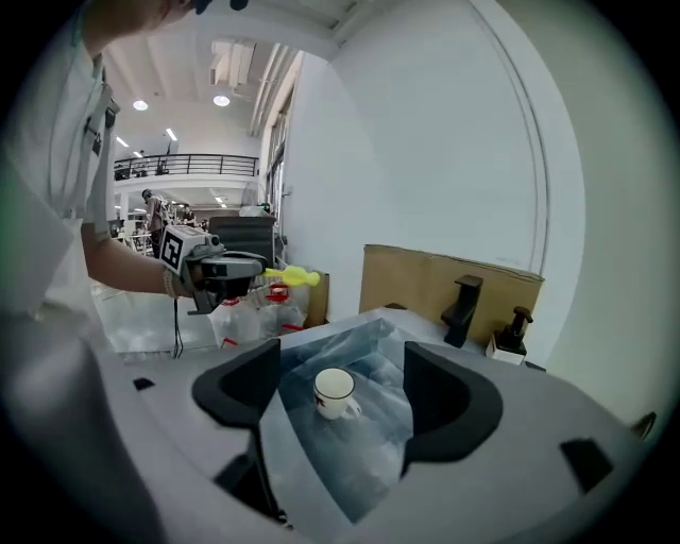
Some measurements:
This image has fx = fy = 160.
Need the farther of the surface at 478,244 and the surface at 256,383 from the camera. The surface at 478,244
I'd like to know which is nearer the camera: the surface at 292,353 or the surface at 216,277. The surface at 216,277
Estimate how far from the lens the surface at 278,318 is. 80.3 cm
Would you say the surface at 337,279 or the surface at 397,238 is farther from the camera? The surface at 337,279
